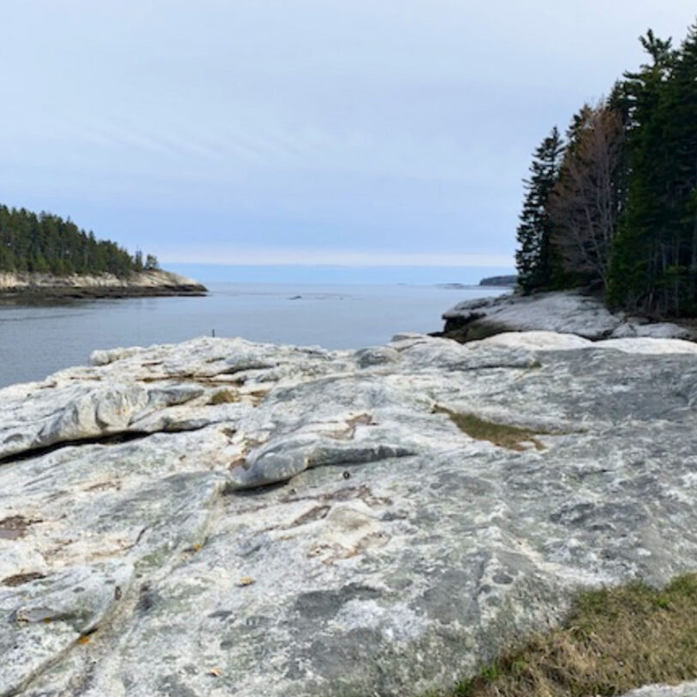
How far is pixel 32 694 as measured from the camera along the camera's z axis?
6.12m

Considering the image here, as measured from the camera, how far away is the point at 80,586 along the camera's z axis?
304 inches

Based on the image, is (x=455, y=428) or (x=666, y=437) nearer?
(x=666, y=437)

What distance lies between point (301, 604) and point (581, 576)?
3365 mm

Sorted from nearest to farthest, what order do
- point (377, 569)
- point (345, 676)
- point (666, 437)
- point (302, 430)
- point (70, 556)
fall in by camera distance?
point (345, 676) → point (377, 569) → point (70, 556) → point (666, 437) → point (302, 430)

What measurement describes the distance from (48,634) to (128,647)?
0.93 m

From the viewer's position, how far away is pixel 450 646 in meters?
6.50

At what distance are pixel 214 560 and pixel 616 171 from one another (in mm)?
68026

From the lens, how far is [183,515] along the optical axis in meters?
10.3

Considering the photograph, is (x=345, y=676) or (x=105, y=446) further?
(x=105, y=446)

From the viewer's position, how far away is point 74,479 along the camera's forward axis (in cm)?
1327

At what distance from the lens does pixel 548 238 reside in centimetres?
7735

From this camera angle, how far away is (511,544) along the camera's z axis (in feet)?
27.1

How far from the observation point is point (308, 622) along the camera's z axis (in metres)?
6.87

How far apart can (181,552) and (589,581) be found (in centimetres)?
552

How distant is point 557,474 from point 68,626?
7.36 m

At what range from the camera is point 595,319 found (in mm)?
52126

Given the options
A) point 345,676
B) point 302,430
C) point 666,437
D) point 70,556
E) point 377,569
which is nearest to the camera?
point 345,676

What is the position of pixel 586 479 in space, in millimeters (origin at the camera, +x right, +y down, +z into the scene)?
(3763, 2084, 10151)

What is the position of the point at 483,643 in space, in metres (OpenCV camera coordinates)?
(1.40, 3.06, 6.58)

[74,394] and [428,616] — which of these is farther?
[74,394]

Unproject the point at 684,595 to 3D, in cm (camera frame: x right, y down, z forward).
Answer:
(387, 285, 736)

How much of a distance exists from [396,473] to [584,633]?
16.4ft
